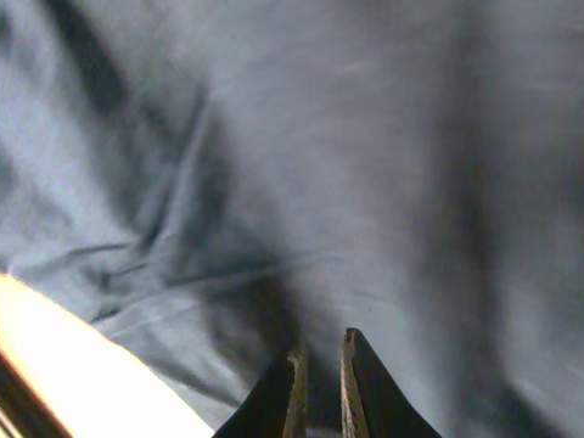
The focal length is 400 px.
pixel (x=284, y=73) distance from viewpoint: 7.2 inches
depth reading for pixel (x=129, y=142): 9.3 inches
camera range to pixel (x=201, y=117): 8.2 inches
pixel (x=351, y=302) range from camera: 7.2 inches
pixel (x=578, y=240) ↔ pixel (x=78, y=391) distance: 12.5 inches
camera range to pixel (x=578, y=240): 5.4 inches
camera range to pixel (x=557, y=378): 5.8 inches
